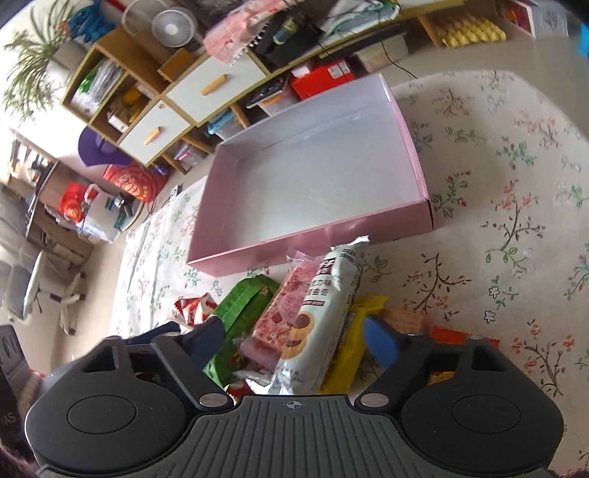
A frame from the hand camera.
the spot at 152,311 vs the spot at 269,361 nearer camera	The spot at 269,361.
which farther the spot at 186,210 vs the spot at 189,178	The spot at 189,178.
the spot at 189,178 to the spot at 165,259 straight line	99 cm.
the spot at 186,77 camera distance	81 cm.
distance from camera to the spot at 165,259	41 cm.
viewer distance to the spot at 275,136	36 cm.
